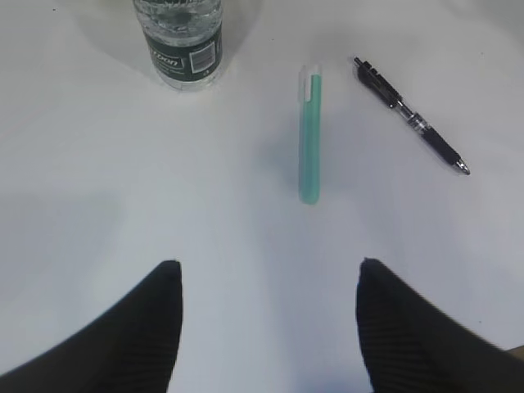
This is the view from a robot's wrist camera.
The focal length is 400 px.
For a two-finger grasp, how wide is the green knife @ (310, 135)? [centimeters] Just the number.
1.9
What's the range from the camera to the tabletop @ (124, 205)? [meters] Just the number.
0.335
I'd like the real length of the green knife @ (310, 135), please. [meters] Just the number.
0.121
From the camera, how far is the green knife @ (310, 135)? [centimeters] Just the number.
35.5
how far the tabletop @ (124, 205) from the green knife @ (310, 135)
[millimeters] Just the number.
170
